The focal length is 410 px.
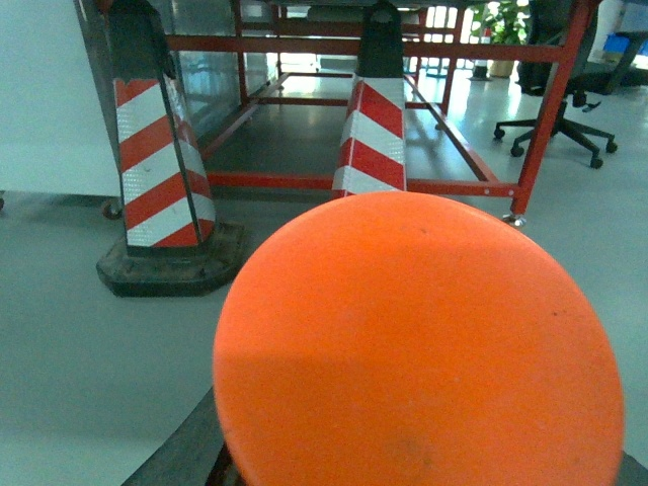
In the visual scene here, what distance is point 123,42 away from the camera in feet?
2.812

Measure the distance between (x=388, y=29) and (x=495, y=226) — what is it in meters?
0.963

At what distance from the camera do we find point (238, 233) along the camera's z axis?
4.010ft

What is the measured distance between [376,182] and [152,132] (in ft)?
1.772

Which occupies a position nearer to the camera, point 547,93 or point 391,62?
point 391,62

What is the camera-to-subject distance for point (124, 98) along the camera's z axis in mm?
899

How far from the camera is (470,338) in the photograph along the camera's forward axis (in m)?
0.071

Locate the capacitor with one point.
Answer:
(417,343)

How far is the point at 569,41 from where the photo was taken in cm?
111.1

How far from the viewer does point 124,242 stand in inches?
44.28

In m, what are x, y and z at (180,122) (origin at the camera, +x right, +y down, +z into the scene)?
(-0.360, -0.315, 0.981)

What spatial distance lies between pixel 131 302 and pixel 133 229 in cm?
18.6

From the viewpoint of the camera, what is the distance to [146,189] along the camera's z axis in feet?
3.244

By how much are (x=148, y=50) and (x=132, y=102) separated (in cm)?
11.8

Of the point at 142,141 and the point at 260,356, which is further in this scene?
the point at 142,141

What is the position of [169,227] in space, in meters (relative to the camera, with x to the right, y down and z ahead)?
(-0.407, -0.064, 1.034)

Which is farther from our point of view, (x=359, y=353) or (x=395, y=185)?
(x=395, y=185)

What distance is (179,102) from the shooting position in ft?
3.204
